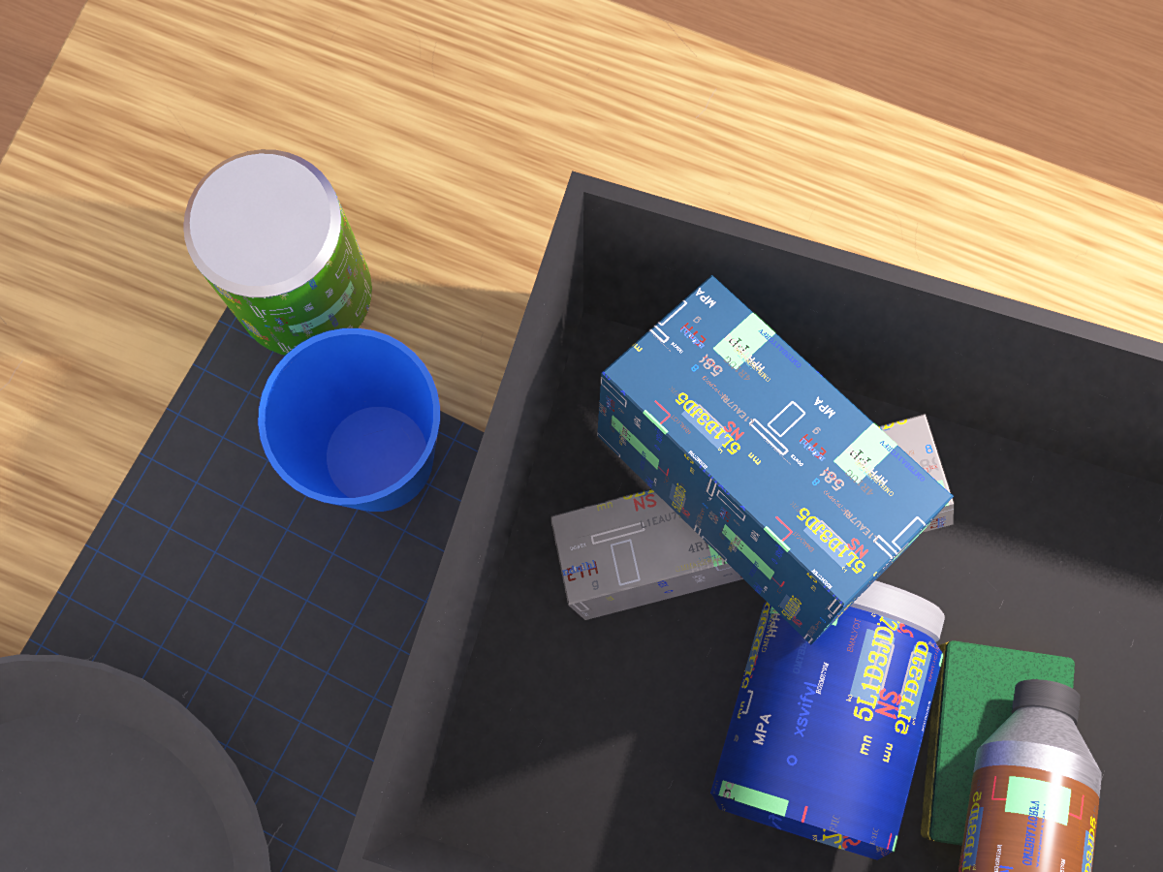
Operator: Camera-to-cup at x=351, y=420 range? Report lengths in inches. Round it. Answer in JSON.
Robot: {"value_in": 29}
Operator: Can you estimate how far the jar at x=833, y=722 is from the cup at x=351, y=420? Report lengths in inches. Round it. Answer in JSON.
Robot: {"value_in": 12}
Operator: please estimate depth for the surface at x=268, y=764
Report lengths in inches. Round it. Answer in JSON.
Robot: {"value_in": 28}
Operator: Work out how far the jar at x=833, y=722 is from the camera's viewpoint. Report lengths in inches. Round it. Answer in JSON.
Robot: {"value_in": 24}
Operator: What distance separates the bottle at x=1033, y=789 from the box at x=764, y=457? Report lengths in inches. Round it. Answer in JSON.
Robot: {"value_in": 8}
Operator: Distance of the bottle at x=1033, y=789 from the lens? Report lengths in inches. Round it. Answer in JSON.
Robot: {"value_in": 24}
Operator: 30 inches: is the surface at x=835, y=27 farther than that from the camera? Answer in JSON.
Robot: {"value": true}
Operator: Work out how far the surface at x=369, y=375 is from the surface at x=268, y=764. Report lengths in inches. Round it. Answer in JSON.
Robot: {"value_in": 8}
